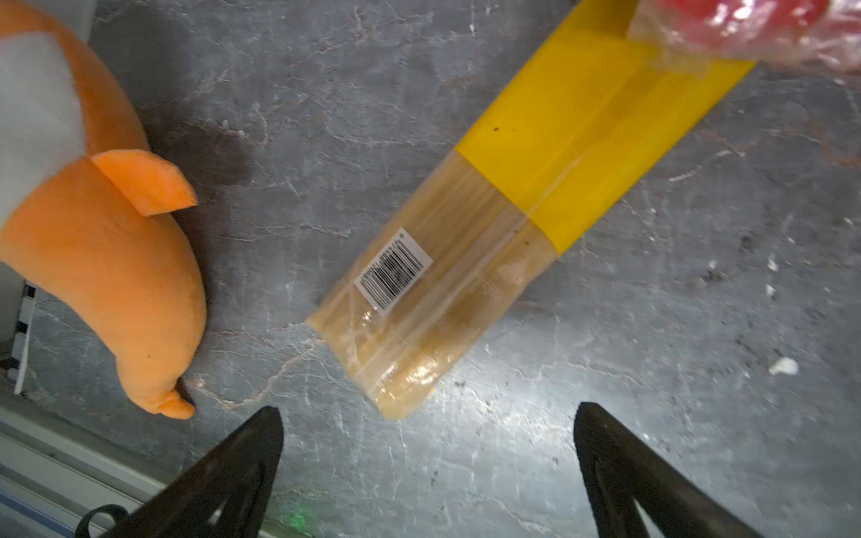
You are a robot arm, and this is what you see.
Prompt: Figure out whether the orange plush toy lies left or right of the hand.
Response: Left.

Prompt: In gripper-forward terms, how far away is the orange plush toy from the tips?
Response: 7.4 cm.

